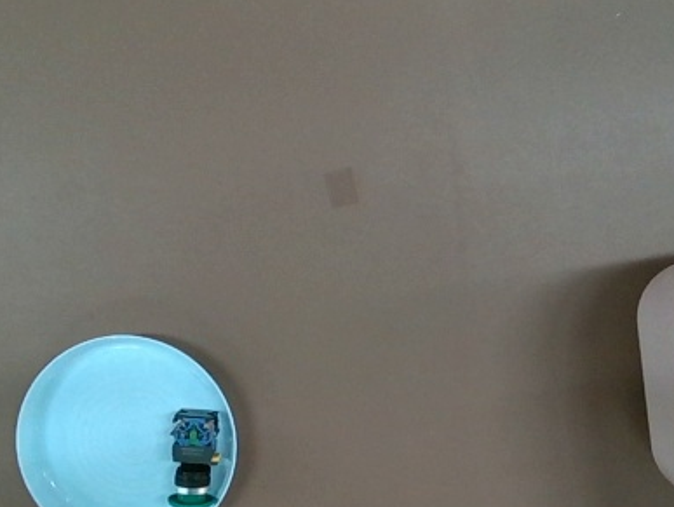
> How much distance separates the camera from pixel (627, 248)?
0.568m.
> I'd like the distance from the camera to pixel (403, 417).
Roughly 0.568m from the viewpoint.
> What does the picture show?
A round plate holding a small device with a green end sits on a plain brown surface, with part of a pale rounded object at the right edge.
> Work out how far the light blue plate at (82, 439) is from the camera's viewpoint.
I'd say 0.563m.
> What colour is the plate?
The plate is light blue.
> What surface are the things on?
They are on a plain, smooth brownish surface.
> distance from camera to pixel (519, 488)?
Maybe 0.569m.
